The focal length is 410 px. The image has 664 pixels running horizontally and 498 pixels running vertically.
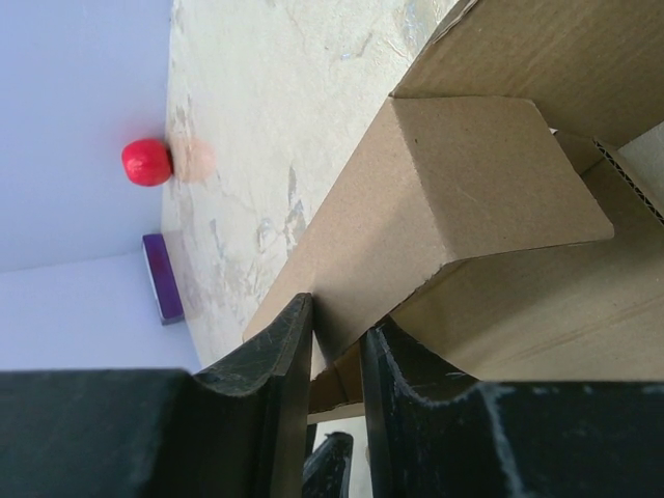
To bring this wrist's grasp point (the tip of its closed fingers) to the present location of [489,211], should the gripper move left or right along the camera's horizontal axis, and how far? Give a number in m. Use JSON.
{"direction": "right", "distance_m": 0.034}

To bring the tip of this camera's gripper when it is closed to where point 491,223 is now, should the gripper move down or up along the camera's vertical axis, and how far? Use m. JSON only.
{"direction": "up", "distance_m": 0.025}

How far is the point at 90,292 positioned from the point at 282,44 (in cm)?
72.8

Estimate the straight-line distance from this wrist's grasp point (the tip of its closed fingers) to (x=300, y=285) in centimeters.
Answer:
1.6

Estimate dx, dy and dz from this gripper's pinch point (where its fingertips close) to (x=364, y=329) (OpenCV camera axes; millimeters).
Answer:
(8, 3, -34)

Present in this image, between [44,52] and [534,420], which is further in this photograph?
[44,52]

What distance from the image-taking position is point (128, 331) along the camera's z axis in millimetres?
804

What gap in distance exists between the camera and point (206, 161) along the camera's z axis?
51.5 cm

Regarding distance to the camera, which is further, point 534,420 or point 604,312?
point 604,312

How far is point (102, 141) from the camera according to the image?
25.40 inches

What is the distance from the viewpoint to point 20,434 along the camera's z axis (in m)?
0.031

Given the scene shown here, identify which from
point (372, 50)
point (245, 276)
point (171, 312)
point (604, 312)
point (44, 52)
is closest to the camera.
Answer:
point (604, 312)

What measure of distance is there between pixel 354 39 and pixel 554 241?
199 millimetres

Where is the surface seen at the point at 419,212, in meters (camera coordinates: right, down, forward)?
(0.017, -0.009, 0.089)

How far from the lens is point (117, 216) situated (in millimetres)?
792

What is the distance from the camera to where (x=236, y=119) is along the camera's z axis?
1.355 ft

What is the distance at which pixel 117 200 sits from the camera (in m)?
0.760

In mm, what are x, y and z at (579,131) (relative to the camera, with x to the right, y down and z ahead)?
(76, -39, 128)

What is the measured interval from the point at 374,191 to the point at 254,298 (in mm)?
376

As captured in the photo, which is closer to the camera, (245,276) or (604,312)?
(604,312)

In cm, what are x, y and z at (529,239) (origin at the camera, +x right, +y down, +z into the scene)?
(4.1, -0.3, 8.8)

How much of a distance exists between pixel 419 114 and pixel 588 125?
0.213ft

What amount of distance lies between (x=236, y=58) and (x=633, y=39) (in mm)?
361

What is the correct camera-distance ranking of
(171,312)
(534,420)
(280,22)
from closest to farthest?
(534,420) < (280,22) < (171,312)

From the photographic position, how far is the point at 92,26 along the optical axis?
50.9cm

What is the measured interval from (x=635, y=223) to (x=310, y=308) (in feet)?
0.373

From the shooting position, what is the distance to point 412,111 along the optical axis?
98 mm
